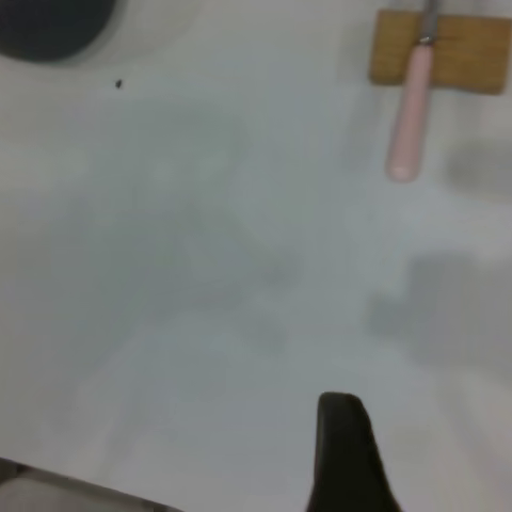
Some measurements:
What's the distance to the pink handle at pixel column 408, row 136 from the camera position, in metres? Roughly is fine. 0.29 metres
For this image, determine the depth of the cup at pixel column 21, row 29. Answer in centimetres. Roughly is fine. 33 centimetres
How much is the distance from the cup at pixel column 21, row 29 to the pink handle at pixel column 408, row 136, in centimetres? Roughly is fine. 20 centimetres
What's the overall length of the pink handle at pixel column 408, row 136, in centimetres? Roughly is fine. 6 centimetres
